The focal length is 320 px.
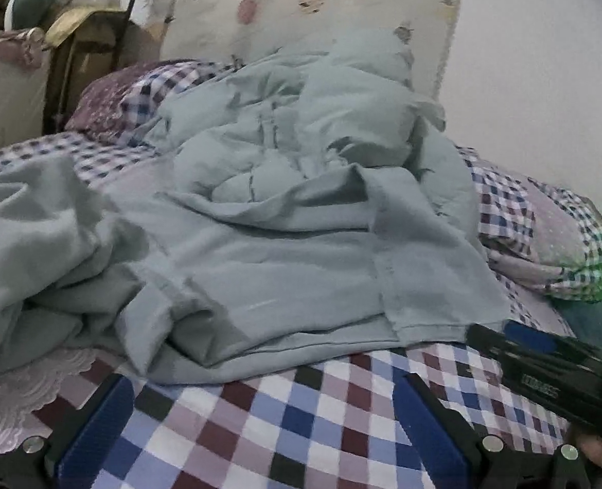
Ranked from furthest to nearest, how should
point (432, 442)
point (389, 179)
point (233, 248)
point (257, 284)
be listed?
point (389, 179) > point (233, 248) > point (257, 284) > point (432, 442)

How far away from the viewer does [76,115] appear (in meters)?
0.61

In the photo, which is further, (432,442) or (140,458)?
(140,458)

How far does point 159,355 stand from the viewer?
0.617 feet

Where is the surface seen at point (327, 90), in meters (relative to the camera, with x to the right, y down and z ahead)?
(0.049, -0.252, 0.473)

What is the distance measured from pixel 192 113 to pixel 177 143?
69mm

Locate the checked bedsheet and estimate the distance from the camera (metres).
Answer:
(266, 454), 0.169 metres

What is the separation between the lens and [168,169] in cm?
51.4

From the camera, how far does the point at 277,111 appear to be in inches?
21.95

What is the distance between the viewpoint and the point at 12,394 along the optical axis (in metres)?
0.11

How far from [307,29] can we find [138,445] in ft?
4.16

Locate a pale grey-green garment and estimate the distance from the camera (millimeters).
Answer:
(266, 249), 366 millimeters

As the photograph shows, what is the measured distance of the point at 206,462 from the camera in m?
0.14

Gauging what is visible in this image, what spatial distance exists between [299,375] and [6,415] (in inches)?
8.80

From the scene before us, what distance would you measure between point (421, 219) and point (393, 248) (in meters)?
0.05

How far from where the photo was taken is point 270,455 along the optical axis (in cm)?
16.9

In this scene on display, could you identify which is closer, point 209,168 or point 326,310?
point 326,310

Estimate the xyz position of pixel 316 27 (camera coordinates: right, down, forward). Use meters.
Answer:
(0.087, -0.818, 0.984)

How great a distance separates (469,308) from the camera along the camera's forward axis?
37.7cm
